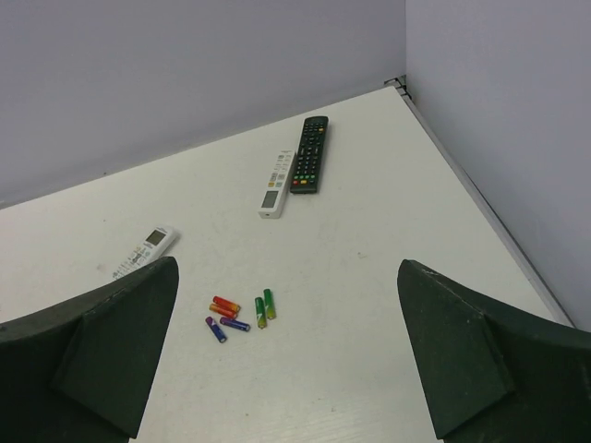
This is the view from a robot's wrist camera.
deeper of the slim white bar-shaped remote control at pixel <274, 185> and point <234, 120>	point <234, 120>
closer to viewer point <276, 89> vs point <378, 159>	point <378, 159>
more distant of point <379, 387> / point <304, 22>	point <304, 22>
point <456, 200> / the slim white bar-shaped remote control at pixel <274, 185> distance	28.9 cm
